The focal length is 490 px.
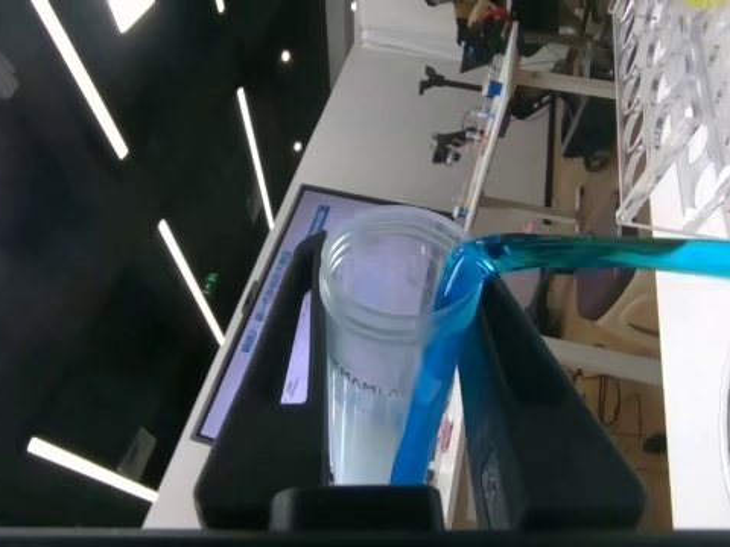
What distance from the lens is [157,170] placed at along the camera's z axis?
15.059 feet

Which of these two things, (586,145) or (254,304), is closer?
(586,145)

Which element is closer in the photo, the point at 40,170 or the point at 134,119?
the point at 40,170

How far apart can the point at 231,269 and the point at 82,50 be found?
2.825 m

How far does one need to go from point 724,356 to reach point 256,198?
236.13 inches

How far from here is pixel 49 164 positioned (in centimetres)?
366.5

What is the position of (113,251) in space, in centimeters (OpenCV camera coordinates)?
(-227.7, -19.9, 433.6)

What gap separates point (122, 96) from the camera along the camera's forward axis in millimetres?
4094

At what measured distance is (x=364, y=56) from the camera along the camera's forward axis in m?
4.816

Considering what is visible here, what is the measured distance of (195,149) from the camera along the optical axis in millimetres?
4972

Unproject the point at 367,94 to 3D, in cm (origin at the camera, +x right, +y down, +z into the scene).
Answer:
(1.7, -164.4, 451.2)

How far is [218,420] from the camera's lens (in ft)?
8.990

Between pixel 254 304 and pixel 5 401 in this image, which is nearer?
pixel 254 304

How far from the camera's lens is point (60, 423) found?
4143mm

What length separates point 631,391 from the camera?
1.966m

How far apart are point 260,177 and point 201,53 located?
158.9cm

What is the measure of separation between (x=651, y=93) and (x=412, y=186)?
365.7 cm
